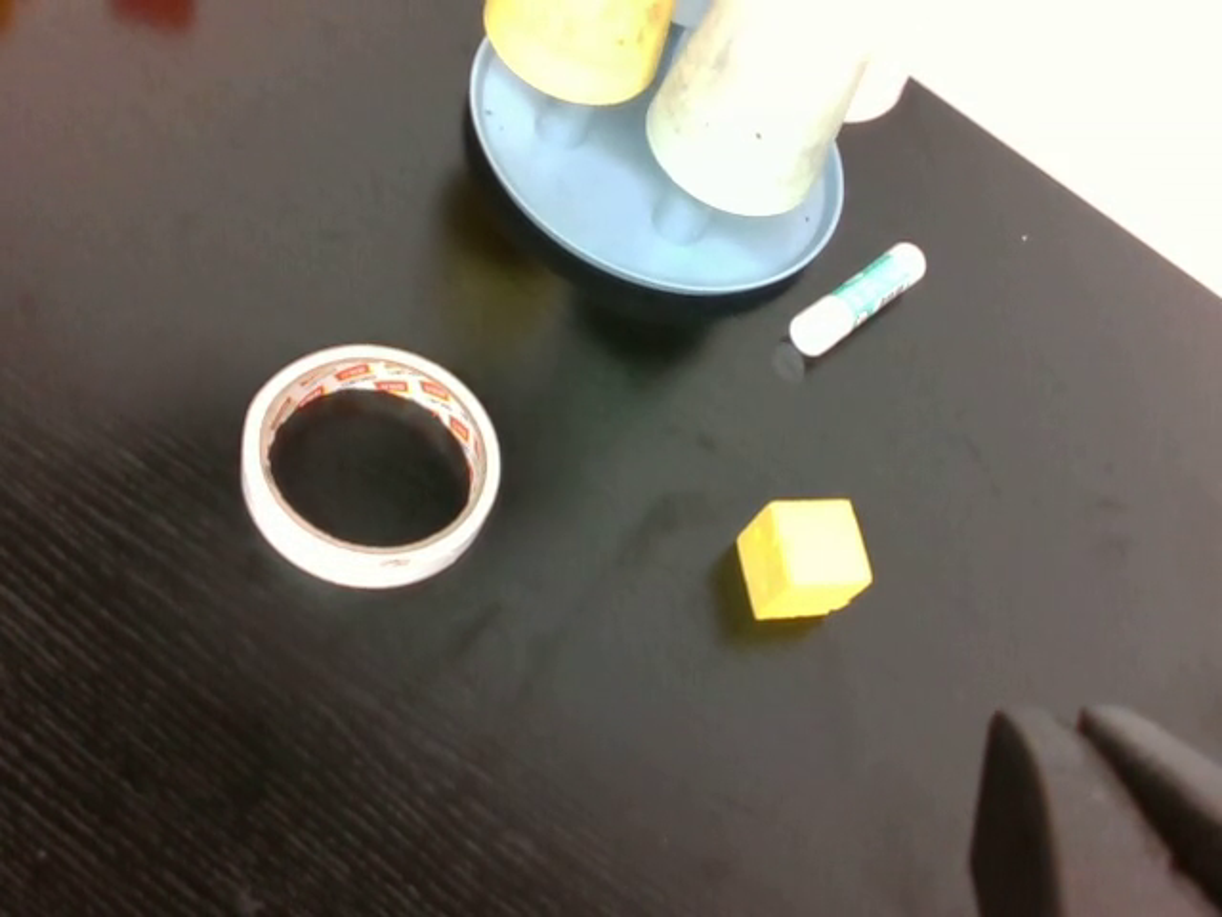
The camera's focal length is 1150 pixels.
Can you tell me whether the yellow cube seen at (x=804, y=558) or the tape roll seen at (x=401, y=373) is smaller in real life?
the yellow cube
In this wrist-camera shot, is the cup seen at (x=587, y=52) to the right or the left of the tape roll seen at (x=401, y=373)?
right
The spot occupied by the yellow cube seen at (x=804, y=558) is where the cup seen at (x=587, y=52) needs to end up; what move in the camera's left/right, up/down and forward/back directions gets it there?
right by 9 centimeters / down by 21 centimeters / back by 2 centimeters
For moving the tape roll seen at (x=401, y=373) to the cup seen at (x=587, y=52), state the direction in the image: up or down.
up
